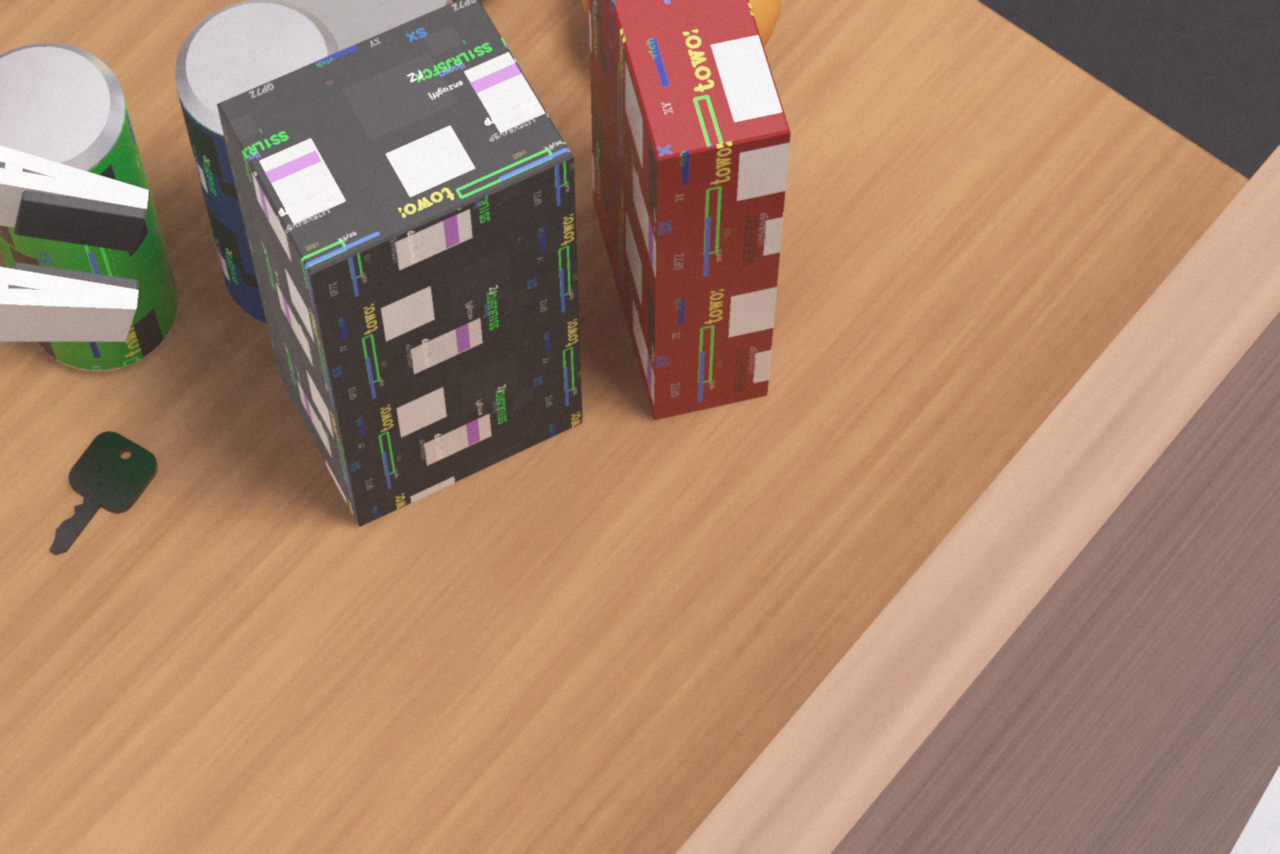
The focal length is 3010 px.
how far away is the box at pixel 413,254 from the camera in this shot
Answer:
The box at pixel 413,254 sits about 35.0 inches away.
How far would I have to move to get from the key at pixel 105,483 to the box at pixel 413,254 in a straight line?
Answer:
7.8 inches
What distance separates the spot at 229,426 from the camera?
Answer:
About 41.2 inches.
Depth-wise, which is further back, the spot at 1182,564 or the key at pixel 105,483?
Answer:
The more distant is the key at pixel 105,483.
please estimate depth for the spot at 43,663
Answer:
39.6 inches.
